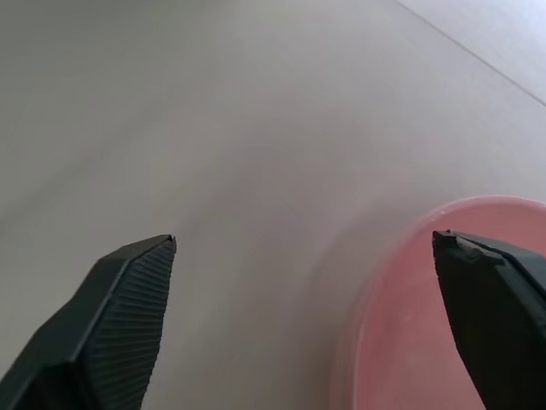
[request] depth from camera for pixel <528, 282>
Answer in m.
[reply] It's 0.069 meters away.
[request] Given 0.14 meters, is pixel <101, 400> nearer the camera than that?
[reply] yes
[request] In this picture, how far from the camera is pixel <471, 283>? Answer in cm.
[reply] Pixel <471, 283> sits about 8.1 centimeters away.
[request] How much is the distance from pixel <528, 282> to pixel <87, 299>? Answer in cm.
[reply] It comes to 7.8 centimeters.
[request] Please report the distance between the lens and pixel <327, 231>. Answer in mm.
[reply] 172 millimeters.
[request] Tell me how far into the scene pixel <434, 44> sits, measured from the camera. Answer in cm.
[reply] 26.4 centimeters.
